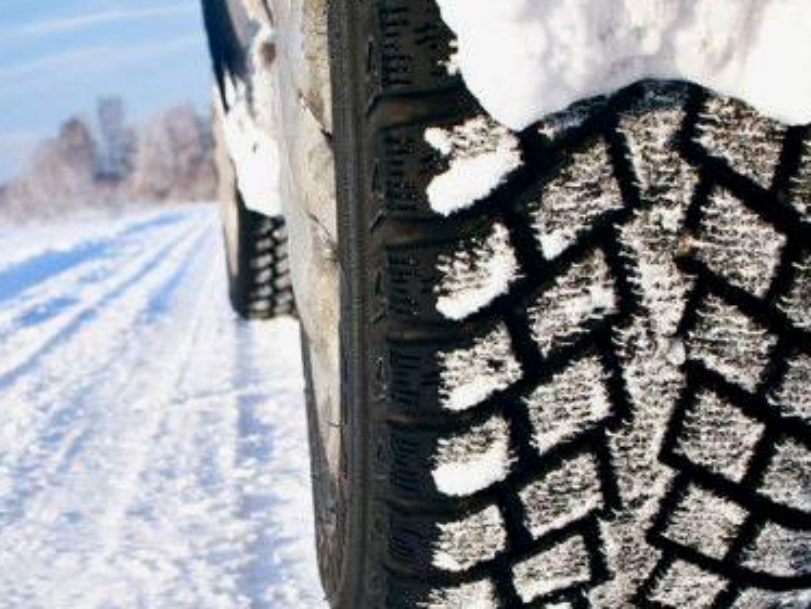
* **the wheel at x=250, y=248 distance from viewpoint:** 11.3 feet.
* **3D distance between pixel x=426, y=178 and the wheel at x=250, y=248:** 6.3 feet.
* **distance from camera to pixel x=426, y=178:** 5.2 feet.
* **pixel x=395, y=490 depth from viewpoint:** 5.4 feet.
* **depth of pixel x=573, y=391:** 5.3 feet.
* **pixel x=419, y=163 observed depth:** 5.2 feet.
